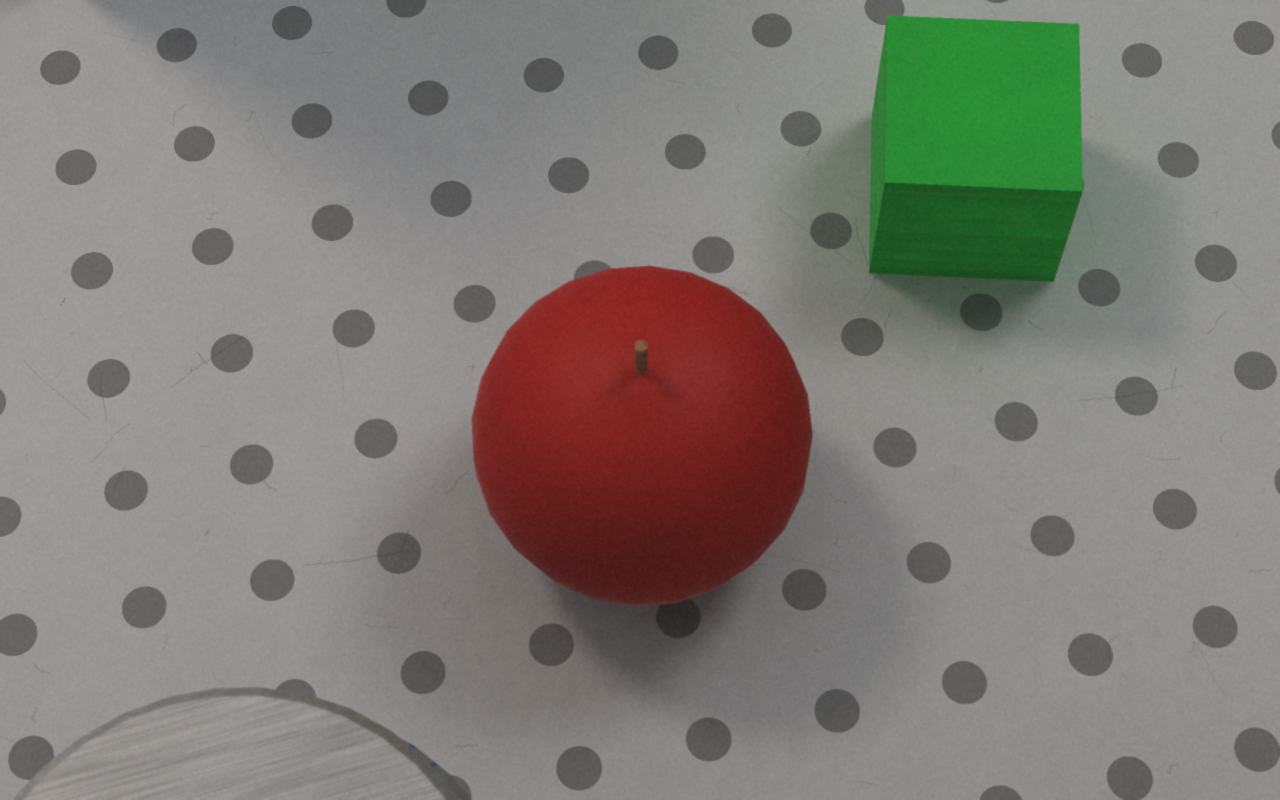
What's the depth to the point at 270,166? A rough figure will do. 58cm
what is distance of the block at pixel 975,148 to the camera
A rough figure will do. 53cm
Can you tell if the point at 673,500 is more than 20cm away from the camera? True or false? True
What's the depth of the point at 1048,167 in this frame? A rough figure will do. 53cm
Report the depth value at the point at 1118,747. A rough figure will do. 52cm
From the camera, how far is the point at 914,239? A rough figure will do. 55cm
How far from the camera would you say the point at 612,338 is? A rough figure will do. 49cm
